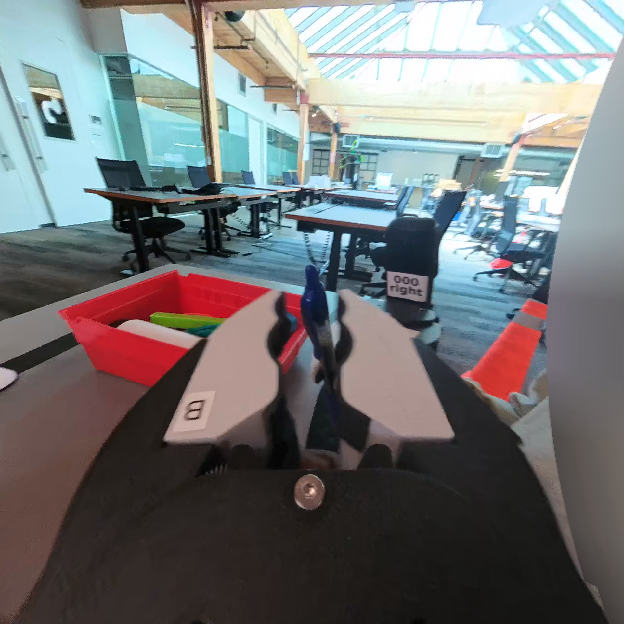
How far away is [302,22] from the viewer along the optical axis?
4.68 metres

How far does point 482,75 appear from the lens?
4703 mm

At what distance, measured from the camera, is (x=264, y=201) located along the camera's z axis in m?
3.92

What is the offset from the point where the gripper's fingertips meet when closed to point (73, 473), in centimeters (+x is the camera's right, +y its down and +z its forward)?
(-24.3, 17.4, 12.4)

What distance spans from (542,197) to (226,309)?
205.86 inches

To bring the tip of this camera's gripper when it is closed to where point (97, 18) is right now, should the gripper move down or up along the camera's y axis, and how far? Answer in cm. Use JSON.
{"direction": "up", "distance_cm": 427.8}

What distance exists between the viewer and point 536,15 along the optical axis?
2.48 meters

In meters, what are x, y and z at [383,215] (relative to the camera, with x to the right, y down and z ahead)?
(0.597, -0.800, 2.180)

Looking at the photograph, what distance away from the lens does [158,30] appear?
428.4 centimetres

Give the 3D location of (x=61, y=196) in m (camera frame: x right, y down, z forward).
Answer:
(-3.790, -1.749, 3.962)

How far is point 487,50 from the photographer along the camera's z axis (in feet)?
13.98

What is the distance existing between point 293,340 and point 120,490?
1.226ft

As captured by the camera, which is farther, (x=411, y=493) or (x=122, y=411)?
(x=122, y=411)

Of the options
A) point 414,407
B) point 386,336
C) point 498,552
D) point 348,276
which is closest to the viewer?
point 498,552

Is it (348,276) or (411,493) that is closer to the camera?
(411,493)

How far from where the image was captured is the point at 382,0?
3.02 m

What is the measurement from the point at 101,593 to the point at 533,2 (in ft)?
13.79

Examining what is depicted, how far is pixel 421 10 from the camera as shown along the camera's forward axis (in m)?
3.98

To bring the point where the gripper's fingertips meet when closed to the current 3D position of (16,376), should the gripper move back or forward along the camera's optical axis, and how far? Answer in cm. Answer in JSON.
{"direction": "forward", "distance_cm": 23.2}

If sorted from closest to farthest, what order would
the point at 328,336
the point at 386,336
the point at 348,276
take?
the point at 386,336 → the point at 328,336 → the point at 348,276

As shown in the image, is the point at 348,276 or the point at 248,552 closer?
the point at 248,552

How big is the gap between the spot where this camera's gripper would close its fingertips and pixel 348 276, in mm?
2948

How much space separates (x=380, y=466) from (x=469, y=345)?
7.210 feet

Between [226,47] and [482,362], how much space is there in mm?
6541

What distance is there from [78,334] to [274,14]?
633.3 cm

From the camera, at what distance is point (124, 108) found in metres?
4.41

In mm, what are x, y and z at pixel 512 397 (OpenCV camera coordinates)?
(256, 109, 335)
